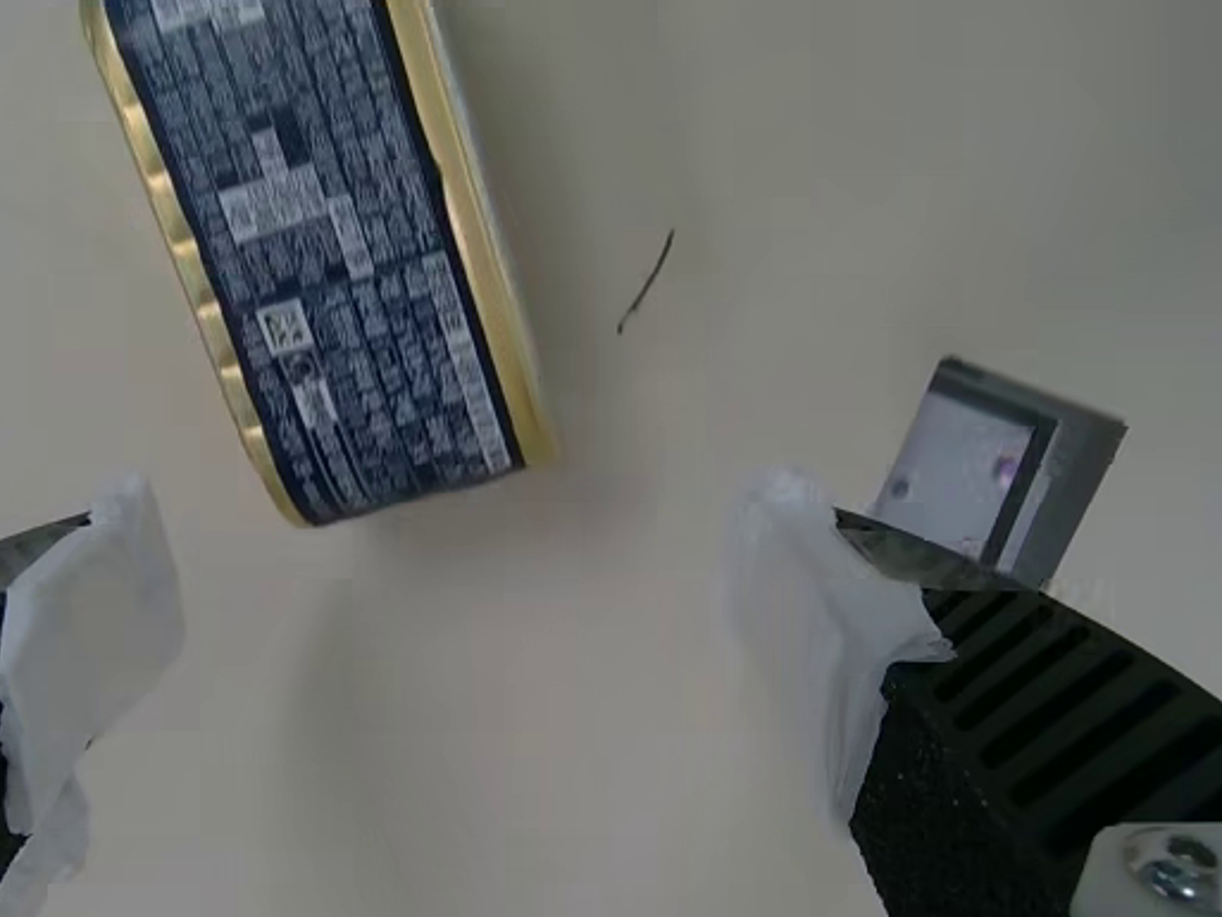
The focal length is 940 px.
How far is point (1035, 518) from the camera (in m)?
0.215
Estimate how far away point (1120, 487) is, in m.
0.214
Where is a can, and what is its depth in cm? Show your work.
Position in the image: (325, 234)
Opposite edges: (172, 257), (476, 170)
Span in pixels = sqrt((476 - 172)**2 + (257 - 170)**2) = 316 px
True span ~ 4.8 cm
Distance from the camera = focal length * true span / span in pixels = 940 * 4.8 / 316 = 14.3 cm
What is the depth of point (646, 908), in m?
0.237
